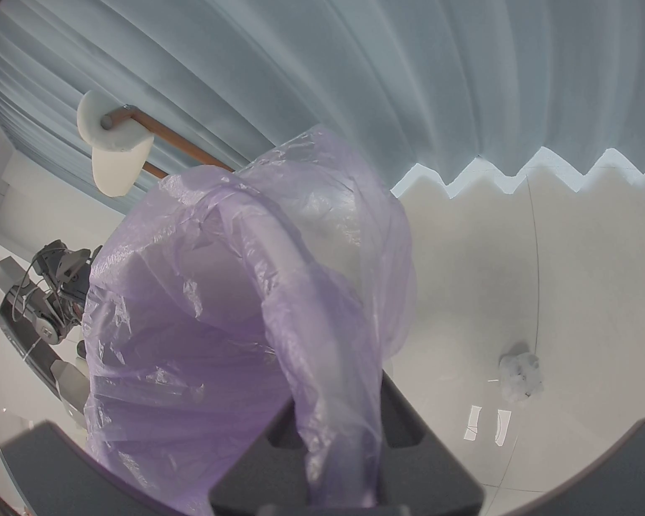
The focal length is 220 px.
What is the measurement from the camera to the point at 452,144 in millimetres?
413

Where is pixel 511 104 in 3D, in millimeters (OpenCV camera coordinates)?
(347, -291, 257)

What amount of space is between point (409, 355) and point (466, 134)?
54.9cm

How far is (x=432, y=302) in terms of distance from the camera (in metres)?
0.477

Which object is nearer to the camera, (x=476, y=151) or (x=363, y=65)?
(x=363, y=65)

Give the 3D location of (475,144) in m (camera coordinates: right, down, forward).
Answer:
(0.380, -0.290, 0.427)

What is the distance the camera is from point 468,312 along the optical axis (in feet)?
1.364

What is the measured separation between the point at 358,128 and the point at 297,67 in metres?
0.200

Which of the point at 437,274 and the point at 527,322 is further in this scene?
the point at 437,274

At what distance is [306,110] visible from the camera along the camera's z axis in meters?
0.521

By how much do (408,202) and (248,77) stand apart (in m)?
0.556

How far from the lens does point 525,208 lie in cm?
38.4

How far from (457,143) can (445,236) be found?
0.776ft

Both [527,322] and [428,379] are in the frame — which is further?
[428,379]

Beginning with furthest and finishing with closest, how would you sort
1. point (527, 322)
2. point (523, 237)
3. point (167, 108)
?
point (167, 108) → point (523, 237) → point (527, 322)

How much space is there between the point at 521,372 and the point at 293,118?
0.777m

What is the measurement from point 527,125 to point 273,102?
589 millimetres

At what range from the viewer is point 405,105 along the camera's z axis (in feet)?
1.314

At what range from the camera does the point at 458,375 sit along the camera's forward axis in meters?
0.382

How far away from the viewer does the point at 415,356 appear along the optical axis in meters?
0.459

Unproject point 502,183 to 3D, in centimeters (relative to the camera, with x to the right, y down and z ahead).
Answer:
(47.0, -19.8, 43.8)

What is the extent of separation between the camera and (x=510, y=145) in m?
0.344

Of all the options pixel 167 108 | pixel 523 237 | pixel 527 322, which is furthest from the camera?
pixel 167 108
